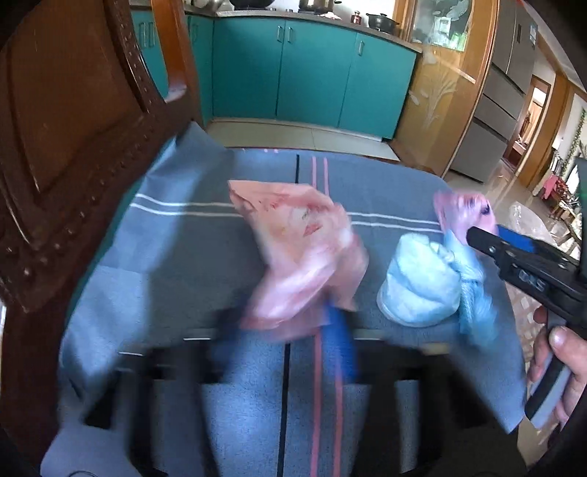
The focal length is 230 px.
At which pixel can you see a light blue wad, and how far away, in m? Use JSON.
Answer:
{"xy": [418, 286], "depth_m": 0.118}

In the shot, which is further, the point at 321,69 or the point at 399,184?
the point at 321,69

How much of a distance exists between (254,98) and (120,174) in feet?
4.540

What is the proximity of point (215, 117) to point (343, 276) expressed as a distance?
1.531 m

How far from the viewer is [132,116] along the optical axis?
0.134 meters

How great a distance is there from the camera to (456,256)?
16.5 cm

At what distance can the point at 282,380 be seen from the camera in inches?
4.81

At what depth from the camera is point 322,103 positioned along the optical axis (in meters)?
1.250

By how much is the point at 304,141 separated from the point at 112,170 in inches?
50.91

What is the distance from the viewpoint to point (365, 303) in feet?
0.531

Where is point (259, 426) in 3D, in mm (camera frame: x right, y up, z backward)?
(-15, -115, -100)

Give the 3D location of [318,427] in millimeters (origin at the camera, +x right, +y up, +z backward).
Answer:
(21, -118, -101)

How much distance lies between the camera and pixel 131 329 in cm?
12.8

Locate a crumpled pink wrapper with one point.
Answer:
(301, 253)

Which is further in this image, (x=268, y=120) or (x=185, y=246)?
(x=268, y=120)

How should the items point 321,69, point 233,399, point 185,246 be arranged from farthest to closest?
1. point 321,69
2. point 185,246
3. point 233,399

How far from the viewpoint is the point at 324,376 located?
12.5 centimetres

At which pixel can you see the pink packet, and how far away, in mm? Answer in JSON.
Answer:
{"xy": [462, 209], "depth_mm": 187}

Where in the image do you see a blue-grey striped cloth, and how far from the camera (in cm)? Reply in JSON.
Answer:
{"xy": [191, 235], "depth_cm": 19.3}

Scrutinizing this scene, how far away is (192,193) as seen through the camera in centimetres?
23.0

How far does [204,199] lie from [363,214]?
0.551 ft
